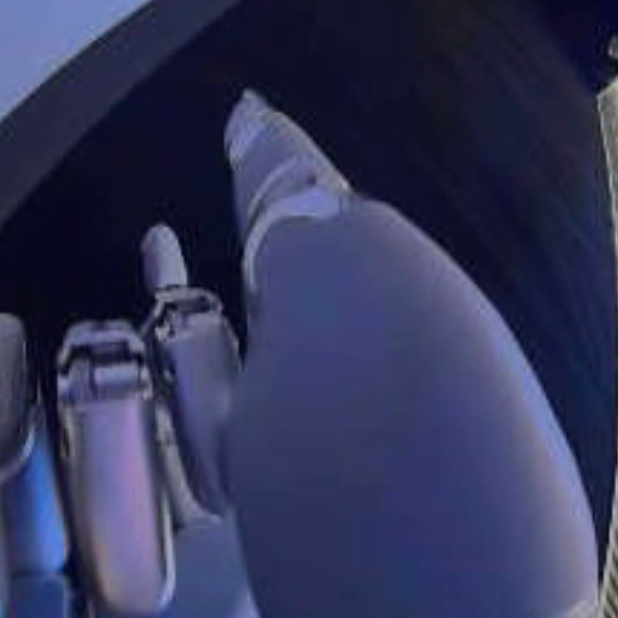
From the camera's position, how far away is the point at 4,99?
176mm

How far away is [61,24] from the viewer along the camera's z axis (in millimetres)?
185

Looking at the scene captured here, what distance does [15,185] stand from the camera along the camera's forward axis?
0.804 ft

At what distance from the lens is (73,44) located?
0.209m

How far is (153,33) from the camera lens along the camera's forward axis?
1.006 feet

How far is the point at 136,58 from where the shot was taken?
0.309 m

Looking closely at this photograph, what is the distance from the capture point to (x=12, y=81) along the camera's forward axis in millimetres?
174
